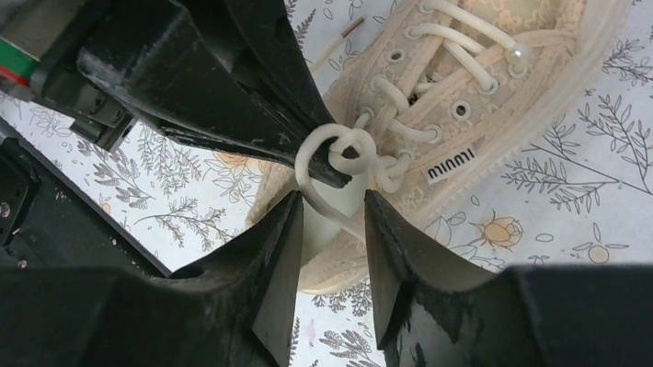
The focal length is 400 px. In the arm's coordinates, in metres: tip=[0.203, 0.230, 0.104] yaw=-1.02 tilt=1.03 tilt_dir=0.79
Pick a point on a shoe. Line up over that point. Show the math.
Shoe: pixel (481, 61)
Where the gripper would land: (335, 199)
Offset right in the image ≈ 0.053 m
Offset up in the image ≈ 0.059 m
Image right, in the arm's axes = (cos(yaw), sin(yaw)) = (cos(-1.02), sin(-1.02)) = (0.523, -0.852)
Image up, in the arm's axes = (-sin(yaw), cos(yaw)) = (0.852, 0.523)
Move = offset right × image right + offset up × image up = 0.053 × (0.523, -0.852) + 0.059 × (0.852, 0.523) = (0.078, -0.014) m
New position = tip + move = (0.203, 0.230) + (0.078, -0.014) = (0.281, 0.216) m
Length of the move = √(0.078² + (-0.014)²) = 0.079 m
Lined up to begin with (within 0.02 m)? 0.079 ≥ 0.02, so no
